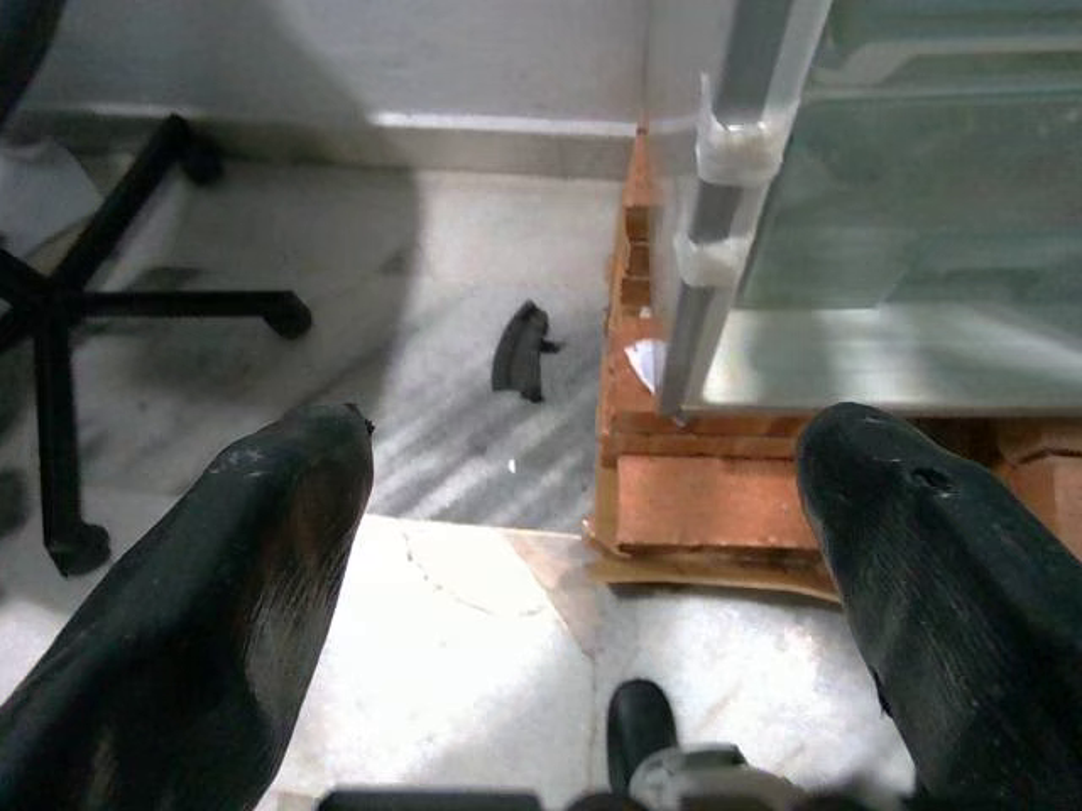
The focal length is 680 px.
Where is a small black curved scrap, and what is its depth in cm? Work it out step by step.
Location: (521, 350)
Endpoints: (513, 390), (541, 309)
Size in pixels = sqrt((541 - 513)^2 + (390 - 309)^2) = 86 px
Real size ≈ 11.0 cm
Depth = focal length * real size / size in pixels = 680 * 11.0 / 86 = 87.0 cm
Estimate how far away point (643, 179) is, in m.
0.676
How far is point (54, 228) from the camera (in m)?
0.929
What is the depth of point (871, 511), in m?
0.080
